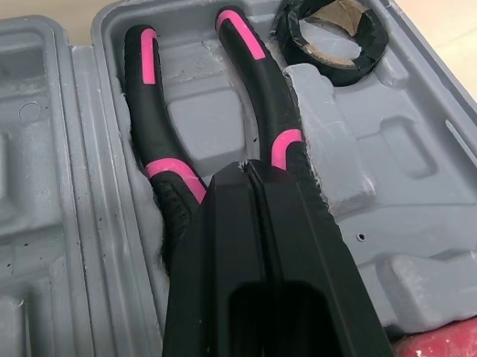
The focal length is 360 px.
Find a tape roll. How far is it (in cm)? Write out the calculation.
Location: (323, 5)
Opposite edges: (279, 12), (379, 57)
Size in the image = sqrt((379 - 279)**2 + (57 - 12)**2) = 110 px
True size ~ 4.5 cm
Depth = focal length * true size / size in the image = 360 * 4.5 / 110 = 14.7 cm
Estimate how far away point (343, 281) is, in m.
0.06
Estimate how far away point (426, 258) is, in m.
0.10
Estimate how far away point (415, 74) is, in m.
0.14
